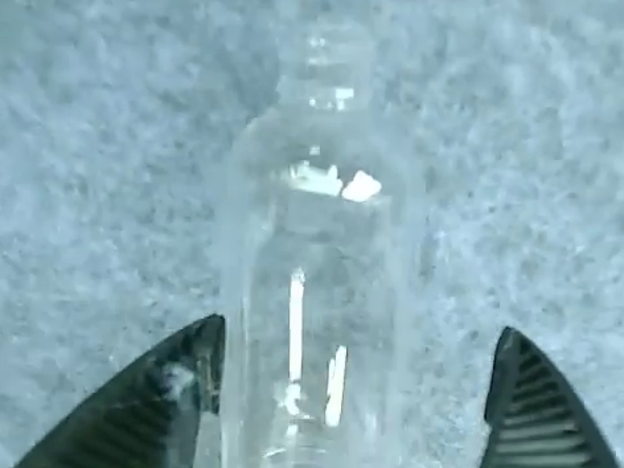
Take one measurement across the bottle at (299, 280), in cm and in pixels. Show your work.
True span ≈ 4.9 cm
Edge pixels: (222, 280), (418, 280)
Span in pixels = 418 - 222 = 196 px
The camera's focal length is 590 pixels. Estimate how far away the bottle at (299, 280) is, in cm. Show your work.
Distance from the camera = focal length * true span / span in pixels = 590 * 4.9 / 196 = 14.8 cm
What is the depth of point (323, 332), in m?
0.154
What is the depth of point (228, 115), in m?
0.134
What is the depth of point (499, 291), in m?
0.151
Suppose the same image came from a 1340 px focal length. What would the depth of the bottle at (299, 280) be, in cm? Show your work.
Distance from the camera = focal length * true span / span in pixels = 1340 * 4.9 / 196 = 33.5 cm
